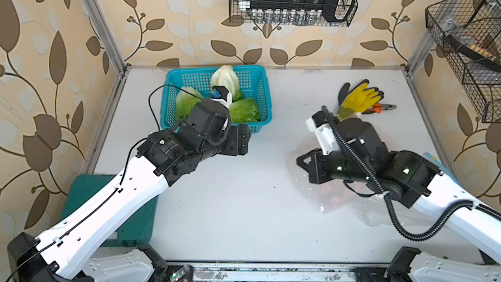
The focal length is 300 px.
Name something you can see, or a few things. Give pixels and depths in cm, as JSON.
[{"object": "red handled pliers", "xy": [377, 108], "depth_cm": 107.8}]
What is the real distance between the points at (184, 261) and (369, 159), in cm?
57.8
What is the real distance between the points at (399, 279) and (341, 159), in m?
0.30
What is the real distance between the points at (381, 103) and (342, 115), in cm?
16.5
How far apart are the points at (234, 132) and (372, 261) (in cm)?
51.6
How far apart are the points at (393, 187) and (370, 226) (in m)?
0.42
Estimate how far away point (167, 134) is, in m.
0.53
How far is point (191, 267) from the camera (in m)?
0.77
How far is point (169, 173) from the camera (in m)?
0.48
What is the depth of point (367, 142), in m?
0.52
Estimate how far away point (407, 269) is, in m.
0.63
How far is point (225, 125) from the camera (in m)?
0.66
